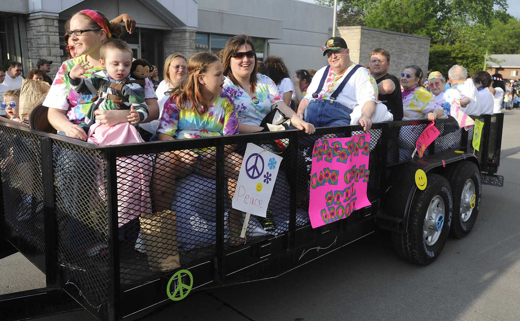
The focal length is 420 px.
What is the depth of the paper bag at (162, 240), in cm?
227.1
